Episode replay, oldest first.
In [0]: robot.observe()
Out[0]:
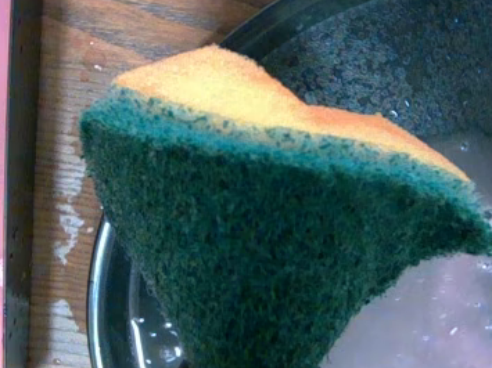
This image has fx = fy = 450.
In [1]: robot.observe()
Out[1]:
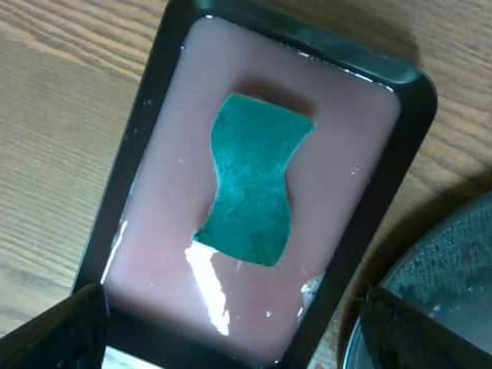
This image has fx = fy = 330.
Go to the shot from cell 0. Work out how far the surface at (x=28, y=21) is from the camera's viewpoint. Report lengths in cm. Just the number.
17.9
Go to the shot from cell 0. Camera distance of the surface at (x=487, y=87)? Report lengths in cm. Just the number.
19.5
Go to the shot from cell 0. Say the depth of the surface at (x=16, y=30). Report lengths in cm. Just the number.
17.0
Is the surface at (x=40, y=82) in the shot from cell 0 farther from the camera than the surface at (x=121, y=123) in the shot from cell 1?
no
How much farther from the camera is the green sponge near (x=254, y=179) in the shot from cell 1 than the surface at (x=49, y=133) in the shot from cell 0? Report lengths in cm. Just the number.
3.2
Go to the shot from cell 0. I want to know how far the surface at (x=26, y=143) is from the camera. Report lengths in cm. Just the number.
19.7
